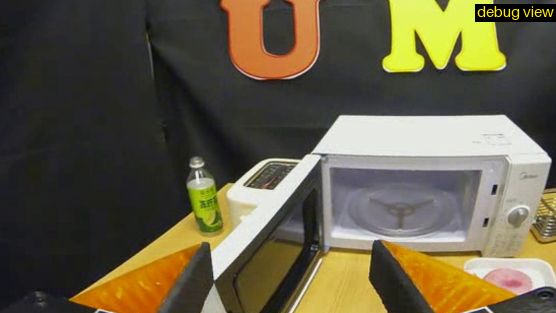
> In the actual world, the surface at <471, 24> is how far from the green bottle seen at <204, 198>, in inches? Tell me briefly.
Around 30.6 in.
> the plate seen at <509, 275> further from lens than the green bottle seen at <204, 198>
Nope.
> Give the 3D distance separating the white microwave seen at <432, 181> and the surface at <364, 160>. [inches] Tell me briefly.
Straight line: 10.5 in.
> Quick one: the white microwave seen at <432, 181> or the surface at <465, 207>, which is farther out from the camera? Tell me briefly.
The white microwave seen at <432, 181> is deeper.
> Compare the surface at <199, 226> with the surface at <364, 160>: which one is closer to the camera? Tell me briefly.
The surface at <364, 160> is in front.
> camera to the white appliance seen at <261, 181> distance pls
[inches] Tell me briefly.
Depth: 23.5 in.
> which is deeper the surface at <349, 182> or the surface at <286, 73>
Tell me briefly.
It would be the surface at <286, 73>.
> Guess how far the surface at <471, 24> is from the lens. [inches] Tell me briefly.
Close to 25.2 in.
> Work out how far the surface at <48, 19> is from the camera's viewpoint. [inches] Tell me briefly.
Somewhere near 23.7 in.
